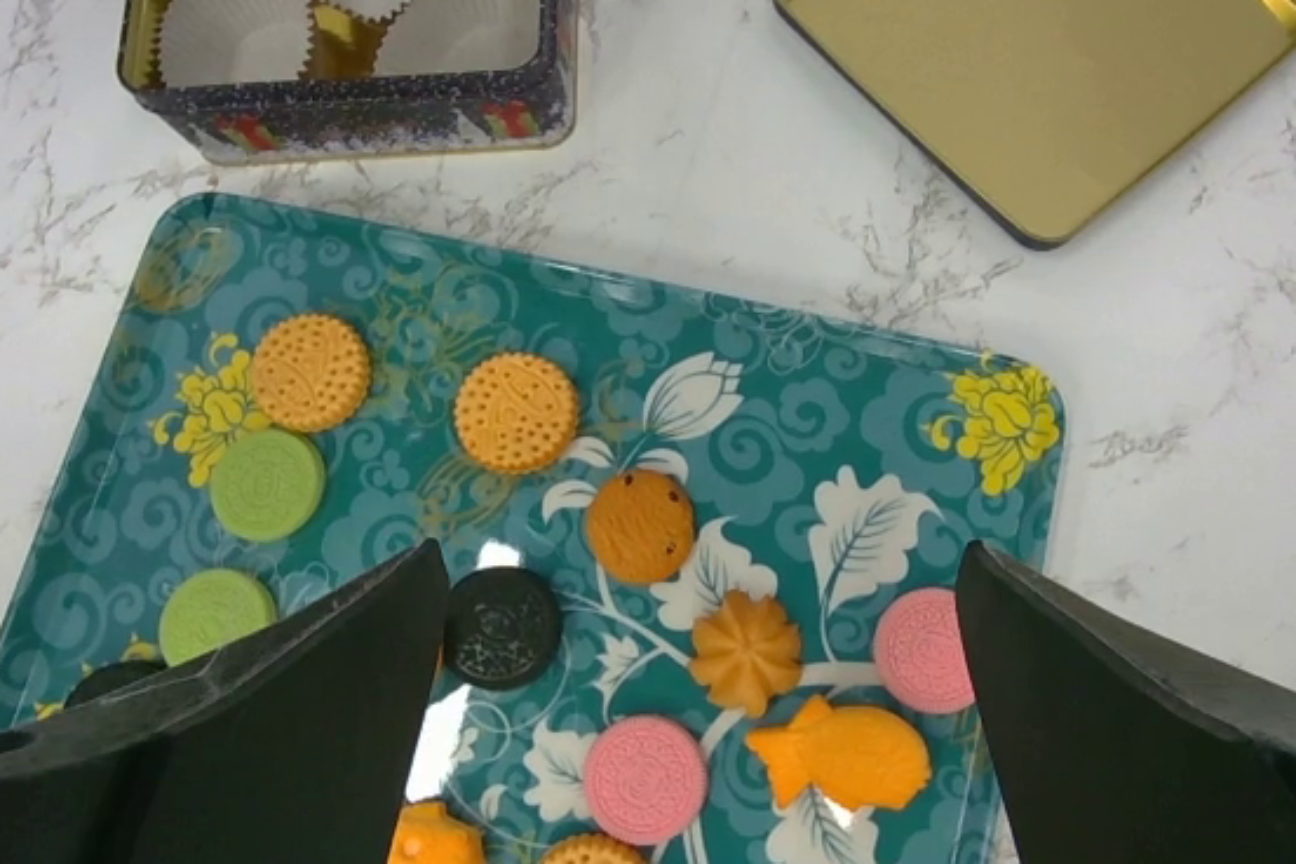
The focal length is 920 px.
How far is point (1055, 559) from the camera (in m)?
0.344
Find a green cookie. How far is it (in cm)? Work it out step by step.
Position in the image: (271, 475)
Opposite edges: (224, 527), (309, 443)
Size in the image = sqrt((309 - 224)^2 + (527 - 443)^2) = 120 px
Actual size ≈ 4.6 cm
Distance from the camera = focal length * actual size / size in the image = 920 * 4.6 / 120 = 35.3 cm
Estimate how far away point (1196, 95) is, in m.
0.376
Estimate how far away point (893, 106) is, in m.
0.383
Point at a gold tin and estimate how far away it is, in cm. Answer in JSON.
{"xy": [1053, 29], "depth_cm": 38.6}
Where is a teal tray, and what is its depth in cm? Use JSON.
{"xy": [844, 454], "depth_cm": 35.3}
